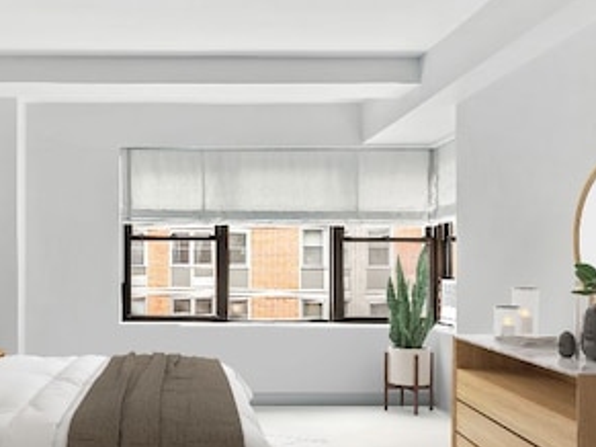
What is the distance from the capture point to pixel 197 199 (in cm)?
699

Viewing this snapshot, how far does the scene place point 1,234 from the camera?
620cm

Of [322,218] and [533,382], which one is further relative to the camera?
[322,218]

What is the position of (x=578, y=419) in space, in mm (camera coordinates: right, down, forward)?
(1028, 735, 3251)

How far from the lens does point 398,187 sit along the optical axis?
7.27 metres

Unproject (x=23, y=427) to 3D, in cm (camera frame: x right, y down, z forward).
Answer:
(-96, 72, 276)

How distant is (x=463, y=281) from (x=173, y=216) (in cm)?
242

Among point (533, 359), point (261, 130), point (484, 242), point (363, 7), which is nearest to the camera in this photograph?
point (533, 359)

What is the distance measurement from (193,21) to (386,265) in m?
3.36

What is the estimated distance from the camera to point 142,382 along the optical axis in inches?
137

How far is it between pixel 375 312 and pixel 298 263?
0.80m

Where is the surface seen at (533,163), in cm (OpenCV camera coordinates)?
(127, -32, 486)

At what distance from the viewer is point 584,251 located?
4.19 meters

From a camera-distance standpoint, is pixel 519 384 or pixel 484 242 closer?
pixel 519 384

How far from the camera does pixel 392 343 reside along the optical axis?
6.82 meters

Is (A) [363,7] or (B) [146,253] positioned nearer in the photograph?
(A) [363,7]

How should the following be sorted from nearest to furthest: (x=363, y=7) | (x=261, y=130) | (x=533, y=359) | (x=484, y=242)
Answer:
(x=533, y=359) → (x=363, y=7) → (x=484, y=242) → (x=261, y=130)

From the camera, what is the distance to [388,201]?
7250 mm

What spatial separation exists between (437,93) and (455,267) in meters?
1.52

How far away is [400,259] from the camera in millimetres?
7375

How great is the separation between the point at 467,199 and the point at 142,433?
12.0 feet

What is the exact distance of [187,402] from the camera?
3.14 metres

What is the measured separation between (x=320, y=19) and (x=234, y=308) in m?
3.11
